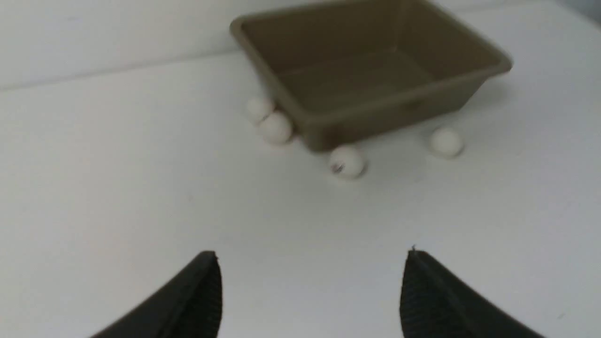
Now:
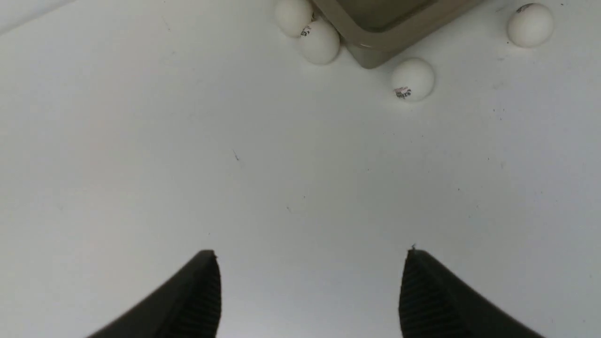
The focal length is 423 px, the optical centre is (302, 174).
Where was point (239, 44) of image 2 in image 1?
[213, 122]
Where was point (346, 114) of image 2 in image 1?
[290, 184]
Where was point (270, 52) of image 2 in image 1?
[236, 131]
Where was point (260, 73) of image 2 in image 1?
[225, 145]
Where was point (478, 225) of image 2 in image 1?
hidden
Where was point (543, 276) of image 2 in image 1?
hidden
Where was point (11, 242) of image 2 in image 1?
out of view
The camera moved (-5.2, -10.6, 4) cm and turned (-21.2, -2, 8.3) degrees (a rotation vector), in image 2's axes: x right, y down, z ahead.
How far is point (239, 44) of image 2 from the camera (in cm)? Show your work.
Match in image 1: (213, 122)
Lens distortion: small
Corrected for the turn = (213, 122) rotated by (21.2, 2, -8.3) degrees = (199, -36)
Shift in y = -36 − 44 = -80 px
Pixels from centre = -36 − 174 = -210 px
Depth = (focal length × move down − pixels from centre × move ahead) / shift = (423 × (-10.6) − (-210) × 4) / (-80) = (-4483.8 − (-840)) / (-80) = -3643.8 / (-80) = 45.5 cm
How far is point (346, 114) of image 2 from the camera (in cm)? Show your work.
Match in image 1: (290, 184)
Lens distortion: small
Corrected for the turn = (290, 184) rotated by (21.2, 2, -8.3) degrees = (294, 23)
Shift in y = 23 − 114 = -91 px
Pixels from centre = 23 − 174 = -151 px
Depth = (focal length × move down − pixels from centre × move ahead) / shift = (423 × (-10.6) − (-151) × 4) / (-91) = (-4483.8 − (-604)) / (-91) = -3879.8 / (-91) = 42.6 cm
